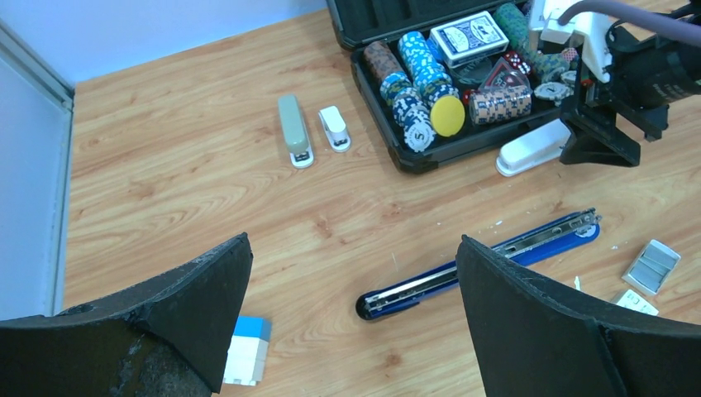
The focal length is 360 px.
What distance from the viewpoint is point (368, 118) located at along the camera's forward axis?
1.682 feet

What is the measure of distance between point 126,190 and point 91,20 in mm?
293

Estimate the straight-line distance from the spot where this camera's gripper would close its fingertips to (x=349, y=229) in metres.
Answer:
0.284

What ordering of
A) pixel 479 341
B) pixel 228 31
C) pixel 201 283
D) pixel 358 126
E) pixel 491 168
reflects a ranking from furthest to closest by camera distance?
pixel 228 31 > pixel 358 126 > pixel 491 168 > pixel 479 341 > pixel 201 283

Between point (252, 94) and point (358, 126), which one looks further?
point (252, 94)

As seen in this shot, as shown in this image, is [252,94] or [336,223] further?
[252,94]

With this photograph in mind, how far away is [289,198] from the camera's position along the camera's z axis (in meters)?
0.461

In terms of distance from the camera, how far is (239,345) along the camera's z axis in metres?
0.349

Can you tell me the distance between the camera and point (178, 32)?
608 millimetres

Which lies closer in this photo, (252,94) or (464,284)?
(464,284)

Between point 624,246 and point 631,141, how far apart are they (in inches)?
5.26

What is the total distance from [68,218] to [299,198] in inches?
12.50

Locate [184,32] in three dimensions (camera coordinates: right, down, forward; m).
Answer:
(-0.297, -0.292, 0.611)

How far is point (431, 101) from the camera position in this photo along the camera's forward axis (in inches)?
17.88

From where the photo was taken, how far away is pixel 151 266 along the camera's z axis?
433mm

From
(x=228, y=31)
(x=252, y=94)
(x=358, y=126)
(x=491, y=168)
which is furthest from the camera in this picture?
(x=228, y=31)

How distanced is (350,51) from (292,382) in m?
0.486

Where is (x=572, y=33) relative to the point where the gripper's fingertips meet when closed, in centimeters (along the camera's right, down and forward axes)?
(16.6, -14.6, 12.0)

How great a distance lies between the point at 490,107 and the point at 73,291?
551 millimetres

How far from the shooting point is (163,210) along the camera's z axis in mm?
470

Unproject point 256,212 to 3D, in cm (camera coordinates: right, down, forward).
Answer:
(-12.8, 1.3, 45.6)

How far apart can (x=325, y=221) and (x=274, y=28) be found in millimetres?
397

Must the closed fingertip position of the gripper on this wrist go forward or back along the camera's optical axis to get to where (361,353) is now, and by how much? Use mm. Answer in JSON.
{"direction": "forward", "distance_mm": 216}

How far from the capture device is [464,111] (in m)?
0.454

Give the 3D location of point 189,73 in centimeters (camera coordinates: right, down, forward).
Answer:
(-28.0, -21.5, 59.4)

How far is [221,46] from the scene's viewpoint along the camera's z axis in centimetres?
62.0

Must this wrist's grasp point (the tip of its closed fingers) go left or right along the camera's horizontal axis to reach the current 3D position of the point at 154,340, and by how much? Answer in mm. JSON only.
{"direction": "left", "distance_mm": 42}
